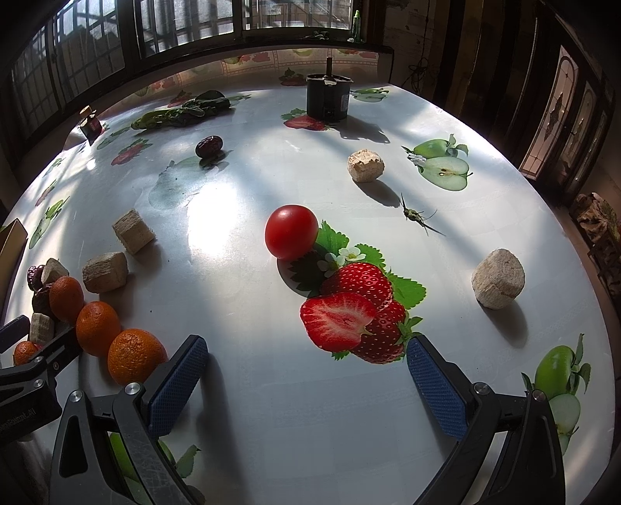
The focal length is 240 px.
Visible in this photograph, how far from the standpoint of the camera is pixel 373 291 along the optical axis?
130 mm

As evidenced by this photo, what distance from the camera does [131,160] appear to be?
0.23 m

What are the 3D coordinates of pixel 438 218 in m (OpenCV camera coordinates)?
(0.104, -0.040, 0.166)

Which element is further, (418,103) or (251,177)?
(418,103)

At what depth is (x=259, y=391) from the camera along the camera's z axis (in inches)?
3.92

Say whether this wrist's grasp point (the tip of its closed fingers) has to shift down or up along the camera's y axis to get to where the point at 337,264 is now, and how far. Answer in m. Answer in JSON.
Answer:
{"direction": "up", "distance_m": 0.039}

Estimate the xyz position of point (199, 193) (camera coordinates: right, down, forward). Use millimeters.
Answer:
(-91, -63, 180)

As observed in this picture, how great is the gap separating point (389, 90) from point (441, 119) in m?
0.18

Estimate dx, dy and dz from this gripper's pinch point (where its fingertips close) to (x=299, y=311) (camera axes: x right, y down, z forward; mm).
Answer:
(-5, -14, -6)

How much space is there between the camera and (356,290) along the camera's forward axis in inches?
5.12

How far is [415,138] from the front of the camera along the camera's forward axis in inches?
9.55

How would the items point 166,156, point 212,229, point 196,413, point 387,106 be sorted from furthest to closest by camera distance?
point 387,106 > point 166,156 > point 212,229 > point 196,413

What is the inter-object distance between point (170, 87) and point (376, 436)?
28.09 inches

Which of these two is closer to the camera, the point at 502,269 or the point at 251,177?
the point at 502,269

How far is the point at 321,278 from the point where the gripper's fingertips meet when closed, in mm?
32

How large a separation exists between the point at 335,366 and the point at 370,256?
7.0cm

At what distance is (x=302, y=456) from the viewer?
8.2 centimetres

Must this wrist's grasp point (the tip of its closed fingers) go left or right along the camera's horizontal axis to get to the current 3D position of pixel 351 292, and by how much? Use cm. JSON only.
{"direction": "right", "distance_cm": 2.4}

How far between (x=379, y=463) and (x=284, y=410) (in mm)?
53

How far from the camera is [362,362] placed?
4.21 inches

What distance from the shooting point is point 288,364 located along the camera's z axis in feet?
0.35

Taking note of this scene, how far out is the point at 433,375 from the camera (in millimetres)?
79

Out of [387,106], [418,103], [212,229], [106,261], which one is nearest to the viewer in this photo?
[106,261]

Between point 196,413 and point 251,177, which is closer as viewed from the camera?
point 196,413

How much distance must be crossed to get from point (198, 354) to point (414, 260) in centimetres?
13.6

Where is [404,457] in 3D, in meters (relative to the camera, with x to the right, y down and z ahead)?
(0.046, 0.088, 0.078)

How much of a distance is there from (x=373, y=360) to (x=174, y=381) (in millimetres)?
90
